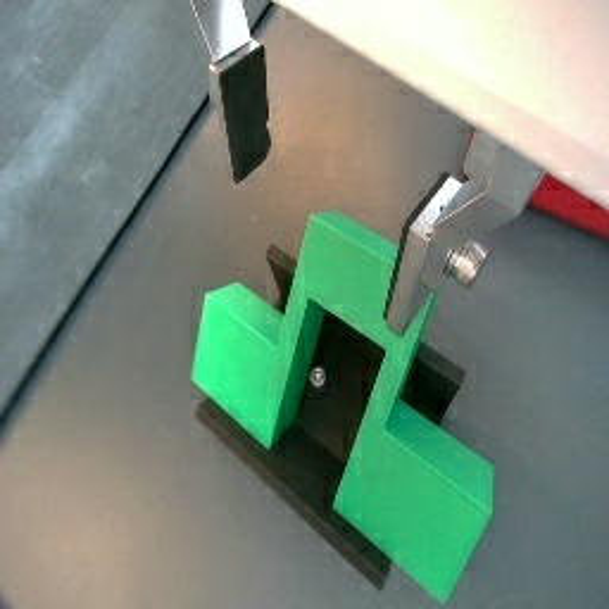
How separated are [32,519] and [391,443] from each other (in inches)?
9.62

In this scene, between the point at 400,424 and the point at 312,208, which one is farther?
the point at 312,208

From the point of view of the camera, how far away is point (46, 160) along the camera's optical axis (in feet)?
0.924

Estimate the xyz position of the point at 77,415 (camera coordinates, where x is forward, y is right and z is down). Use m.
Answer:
(0.267, -0.160, 0.061)

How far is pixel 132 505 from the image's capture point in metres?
0.240

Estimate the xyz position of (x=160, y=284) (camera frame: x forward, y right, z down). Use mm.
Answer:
(289, -107, -12)

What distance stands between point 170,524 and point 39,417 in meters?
0.125

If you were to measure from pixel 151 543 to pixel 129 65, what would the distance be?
0.908ft

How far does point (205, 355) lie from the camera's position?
217 mm

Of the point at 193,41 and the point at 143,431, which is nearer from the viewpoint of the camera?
the point at 143,431

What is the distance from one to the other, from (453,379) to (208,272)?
0.604 ft

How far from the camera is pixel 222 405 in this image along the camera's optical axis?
8.54 inches

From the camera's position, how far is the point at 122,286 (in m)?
0.295

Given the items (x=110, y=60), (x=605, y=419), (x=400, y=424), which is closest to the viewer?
(x=400, y=424)

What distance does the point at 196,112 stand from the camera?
33.4 cm

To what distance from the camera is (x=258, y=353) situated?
0.198 metres

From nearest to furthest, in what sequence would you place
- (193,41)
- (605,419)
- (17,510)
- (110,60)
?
(605,419) → (17,510) → (110,60) → (193,41)

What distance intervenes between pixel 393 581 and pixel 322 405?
0.082m

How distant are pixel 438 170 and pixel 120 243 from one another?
25.9 cm

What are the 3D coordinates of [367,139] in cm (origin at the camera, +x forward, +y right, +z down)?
(29.7, 5.6, -9.9)

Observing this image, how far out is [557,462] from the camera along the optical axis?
20.5cm

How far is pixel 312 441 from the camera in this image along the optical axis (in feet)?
0.734
